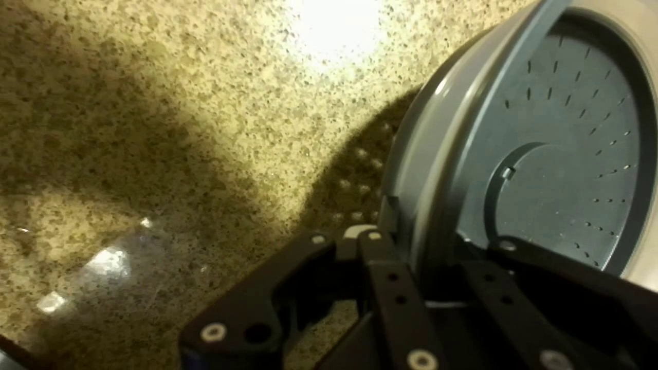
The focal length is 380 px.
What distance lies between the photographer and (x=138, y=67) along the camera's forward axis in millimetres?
252

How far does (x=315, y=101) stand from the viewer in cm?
27.4

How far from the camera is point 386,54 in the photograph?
0.907 ft

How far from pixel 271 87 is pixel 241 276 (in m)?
0.143

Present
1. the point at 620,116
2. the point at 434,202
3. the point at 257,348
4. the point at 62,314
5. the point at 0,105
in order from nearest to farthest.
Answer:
the point at 257,348 < the point at 434,202 < the point at 620,116 < the point at 0,105 < the point at 62,314

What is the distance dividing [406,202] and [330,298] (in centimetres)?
4.1

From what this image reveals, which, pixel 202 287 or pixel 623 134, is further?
pixel 202 287

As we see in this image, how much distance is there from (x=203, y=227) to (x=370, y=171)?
131 millimetres

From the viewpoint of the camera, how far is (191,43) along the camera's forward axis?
0.836 feet

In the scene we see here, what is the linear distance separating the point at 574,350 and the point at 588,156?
0.544ft

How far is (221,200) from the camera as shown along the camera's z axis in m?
0.276

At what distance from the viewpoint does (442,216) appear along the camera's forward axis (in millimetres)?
112

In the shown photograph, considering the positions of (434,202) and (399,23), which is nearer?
(434,202)

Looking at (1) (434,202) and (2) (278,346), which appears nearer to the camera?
(2) (278,346)

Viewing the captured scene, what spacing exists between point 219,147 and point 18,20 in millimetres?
143

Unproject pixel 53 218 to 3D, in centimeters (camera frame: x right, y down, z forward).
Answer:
(-19.1, 2.3, 26.0)

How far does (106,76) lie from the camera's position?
250 millimetres

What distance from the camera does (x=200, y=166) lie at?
26.9cm

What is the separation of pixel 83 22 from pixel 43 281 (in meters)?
0.179

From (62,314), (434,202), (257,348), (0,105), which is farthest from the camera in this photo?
(62,314)

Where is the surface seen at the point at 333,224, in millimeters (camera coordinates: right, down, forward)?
(2, 30, 292)

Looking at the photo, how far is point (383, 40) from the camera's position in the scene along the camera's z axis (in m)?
0.274

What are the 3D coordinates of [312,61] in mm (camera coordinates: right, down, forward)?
(-14, -89, 269)
